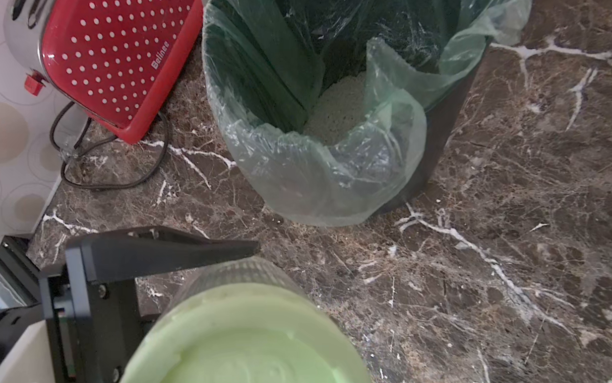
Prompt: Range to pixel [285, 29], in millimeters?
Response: Looks like 338 millimeters.

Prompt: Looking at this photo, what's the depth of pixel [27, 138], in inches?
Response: Pixel [27, 138] sits about 22.7 inches away.

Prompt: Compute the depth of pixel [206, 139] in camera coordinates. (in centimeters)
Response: About 53.2 centimeters.

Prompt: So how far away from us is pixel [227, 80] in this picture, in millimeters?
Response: I'd say 267 millimeters.

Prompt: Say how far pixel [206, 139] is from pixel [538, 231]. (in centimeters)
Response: I get 45.1 centimeters.

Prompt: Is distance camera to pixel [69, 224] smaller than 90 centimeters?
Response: yes

